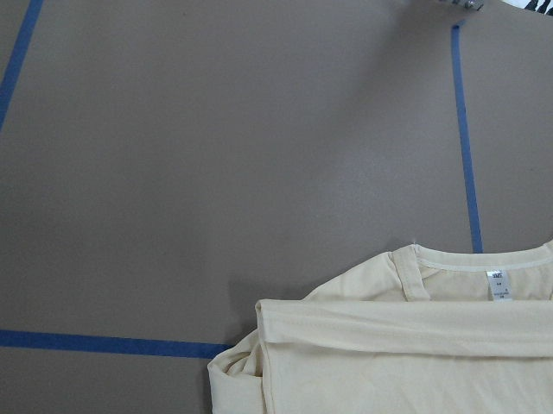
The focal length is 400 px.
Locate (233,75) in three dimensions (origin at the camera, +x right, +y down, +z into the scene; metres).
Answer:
(-0.038, -0.118, 0.352)

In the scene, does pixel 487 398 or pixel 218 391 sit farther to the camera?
pixel 487 398

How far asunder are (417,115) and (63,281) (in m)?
0.331

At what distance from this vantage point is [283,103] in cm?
35.5

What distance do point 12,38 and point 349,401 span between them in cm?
38.1

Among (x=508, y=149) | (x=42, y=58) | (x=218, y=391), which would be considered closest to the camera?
(x=218, y=391)

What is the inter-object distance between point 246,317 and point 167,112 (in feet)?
0.575

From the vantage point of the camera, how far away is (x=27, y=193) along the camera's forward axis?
0.928 feet

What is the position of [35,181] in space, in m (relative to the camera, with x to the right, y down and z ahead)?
(-0.173, -0.020, 0.287)

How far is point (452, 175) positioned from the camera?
0.370 m

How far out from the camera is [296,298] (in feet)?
0.995

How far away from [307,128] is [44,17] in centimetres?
23.6

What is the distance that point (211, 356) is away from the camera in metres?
0.278

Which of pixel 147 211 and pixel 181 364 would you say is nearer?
pixel 181 364

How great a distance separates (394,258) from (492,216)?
0.113 meters

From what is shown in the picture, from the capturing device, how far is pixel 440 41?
1.383 ft

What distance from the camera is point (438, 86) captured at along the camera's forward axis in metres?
0.402

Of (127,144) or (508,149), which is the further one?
(508,149)

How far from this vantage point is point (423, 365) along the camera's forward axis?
12.05 inches

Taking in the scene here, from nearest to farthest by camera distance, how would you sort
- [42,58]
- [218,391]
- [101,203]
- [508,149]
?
[218,391] → [101,203] → [42,58] → [508,149]

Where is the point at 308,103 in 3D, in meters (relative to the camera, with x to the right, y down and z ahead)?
(0.028, -0.096, 0.361)

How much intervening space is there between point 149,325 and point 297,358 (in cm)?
10.5

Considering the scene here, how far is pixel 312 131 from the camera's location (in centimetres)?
35.2
